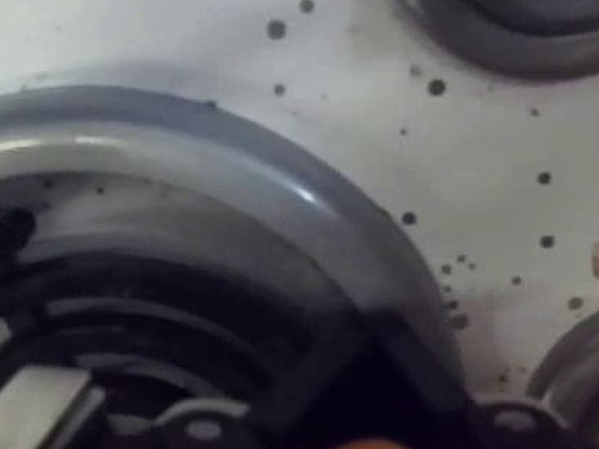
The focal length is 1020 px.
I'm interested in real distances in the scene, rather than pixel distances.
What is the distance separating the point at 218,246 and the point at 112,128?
0.027m

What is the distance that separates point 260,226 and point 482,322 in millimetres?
46

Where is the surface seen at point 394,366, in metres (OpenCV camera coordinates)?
(0.014, 0.021, 0.155)

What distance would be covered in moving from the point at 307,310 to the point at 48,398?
0.063 meters

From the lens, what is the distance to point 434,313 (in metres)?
0.178

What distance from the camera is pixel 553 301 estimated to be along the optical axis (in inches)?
7.31

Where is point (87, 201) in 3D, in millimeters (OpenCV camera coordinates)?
(-37, -4, 173)

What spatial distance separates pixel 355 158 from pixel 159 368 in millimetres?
50

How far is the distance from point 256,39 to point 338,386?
0.060 metres

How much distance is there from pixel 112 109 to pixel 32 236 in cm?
2.7

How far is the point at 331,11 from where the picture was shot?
167 mm

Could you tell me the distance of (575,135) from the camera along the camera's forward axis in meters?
0.174

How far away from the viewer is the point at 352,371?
149 millimetres

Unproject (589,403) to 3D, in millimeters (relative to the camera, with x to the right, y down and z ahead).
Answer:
(52, 32, 189)

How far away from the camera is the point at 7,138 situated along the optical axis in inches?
6.59

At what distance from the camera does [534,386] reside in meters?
0.192

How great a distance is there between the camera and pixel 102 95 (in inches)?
6.70

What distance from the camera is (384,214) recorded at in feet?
0.586
